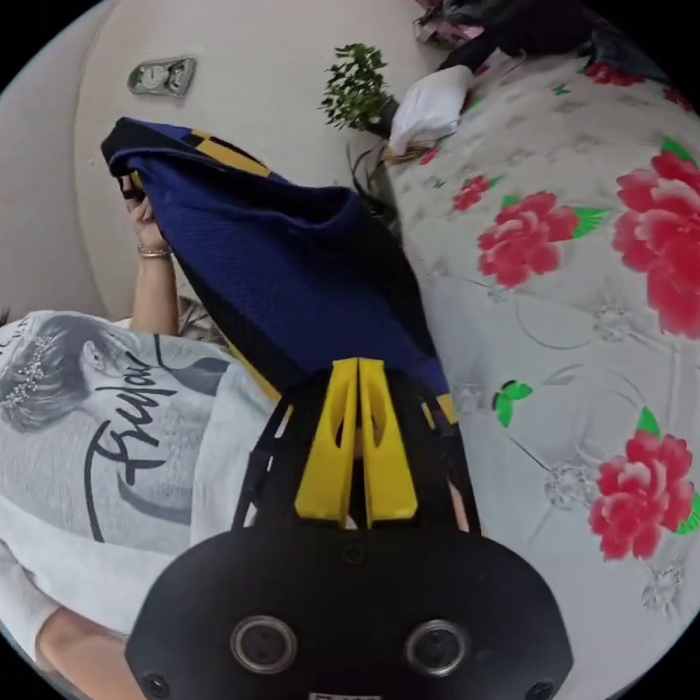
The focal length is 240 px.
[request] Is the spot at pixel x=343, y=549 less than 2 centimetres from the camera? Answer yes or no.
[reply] No.
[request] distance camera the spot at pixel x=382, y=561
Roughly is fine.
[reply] Around 4 centimetres.
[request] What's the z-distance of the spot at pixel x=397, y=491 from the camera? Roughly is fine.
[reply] Around 6 centimetres.
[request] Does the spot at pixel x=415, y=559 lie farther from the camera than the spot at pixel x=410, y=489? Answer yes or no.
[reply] No.
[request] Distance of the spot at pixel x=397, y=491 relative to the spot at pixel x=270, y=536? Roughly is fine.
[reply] Around 4 centimetres.
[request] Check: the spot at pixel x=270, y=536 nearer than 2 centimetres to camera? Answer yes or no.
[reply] No.
